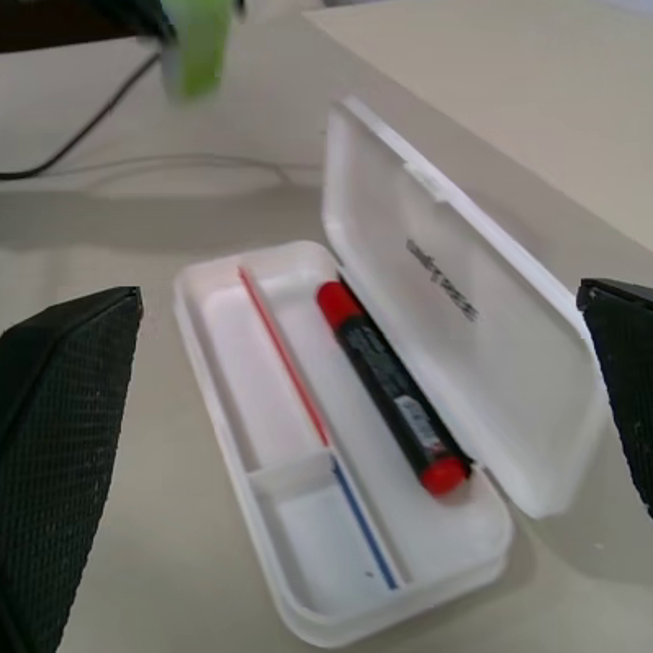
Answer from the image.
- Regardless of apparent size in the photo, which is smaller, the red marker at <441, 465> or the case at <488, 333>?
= red marker
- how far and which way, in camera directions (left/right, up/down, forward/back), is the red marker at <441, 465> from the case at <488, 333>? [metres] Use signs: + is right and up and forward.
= (-0.020, -0.048, -0.010)
